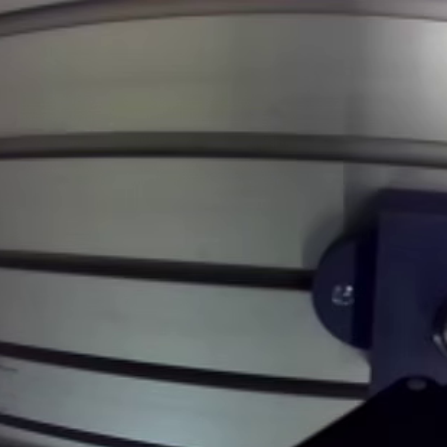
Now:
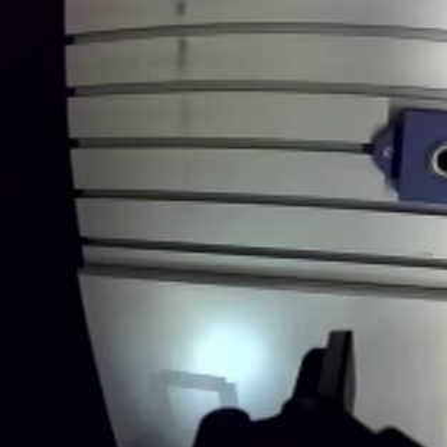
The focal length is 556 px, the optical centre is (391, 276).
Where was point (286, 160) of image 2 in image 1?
[136, 299]
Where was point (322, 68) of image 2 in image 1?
[185, 99]
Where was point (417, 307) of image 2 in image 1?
out of view
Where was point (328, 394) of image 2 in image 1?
on the gripper
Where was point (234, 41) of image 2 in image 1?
[12, 52]
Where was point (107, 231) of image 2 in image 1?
out of view
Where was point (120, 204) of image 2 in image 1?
out of view
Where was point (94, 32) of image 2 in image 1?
out of view
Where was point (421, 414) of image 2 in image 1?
out of view
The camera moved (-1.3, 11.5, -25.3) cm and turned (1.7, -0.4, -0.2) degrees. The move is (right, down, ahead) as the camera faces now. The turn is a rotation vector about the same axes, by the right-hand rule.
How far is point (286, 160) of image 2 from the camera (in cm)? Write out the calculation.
In image 1: (136, 299)
Lens distortion: too large to triangulate
Estimated depth ≈ 46.2 cm
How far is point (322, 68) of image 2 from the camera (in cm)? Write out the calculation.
In image 1: (185, 99)
Lens distortion: too large to triangulate
Estimated depth ≈ 42.9 cm
